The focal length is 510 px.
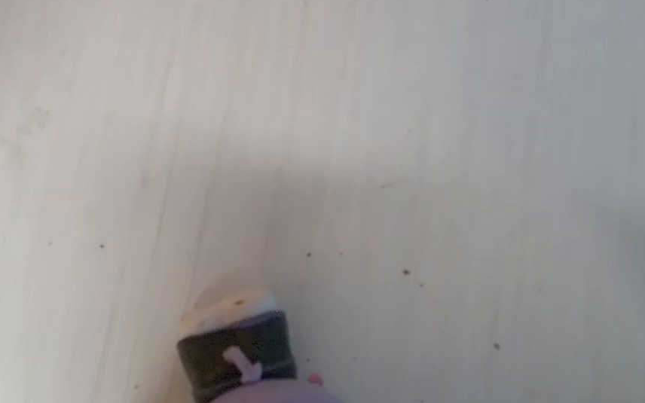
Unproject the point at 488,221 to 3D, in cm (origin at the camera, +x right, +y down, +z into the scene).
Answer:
(3.6, 0.5, 12.3)

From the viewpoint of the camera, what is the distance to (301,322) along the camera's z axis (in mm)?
113

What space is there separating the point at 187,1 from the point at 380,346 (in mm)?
91

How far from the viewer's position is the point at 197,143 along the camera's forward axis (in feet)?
0.394

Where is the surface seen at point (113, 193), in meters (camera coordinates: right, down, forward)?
(-0.050, -0.002, 0.115)

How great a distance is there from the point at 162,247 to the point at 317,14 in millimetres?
65

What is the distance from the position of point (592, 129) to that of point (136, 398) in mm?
118

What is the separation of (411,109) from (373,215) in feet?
0.083

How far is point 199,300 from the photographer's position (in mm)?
111

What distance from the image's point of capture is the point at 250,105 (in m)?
0.124

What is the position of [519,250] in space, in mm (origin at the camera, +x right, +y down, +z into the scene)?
(42, 11, 123)

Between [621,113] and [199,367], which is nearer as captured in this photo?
[199,367]

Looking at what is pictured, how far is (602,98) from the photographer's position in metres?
0.133

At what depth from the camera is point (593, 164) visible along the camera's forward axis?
12.9 cm

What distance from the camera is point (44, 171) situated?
0.375 ft

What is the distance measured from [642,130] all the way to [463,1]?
4.8 cm

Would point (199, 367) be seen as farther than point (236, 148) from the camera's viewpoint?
No

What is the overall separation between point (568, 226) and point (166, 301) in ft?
0.299

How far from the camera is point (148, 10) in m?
0.127

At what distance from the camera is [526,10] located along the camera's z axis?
0.447 ft
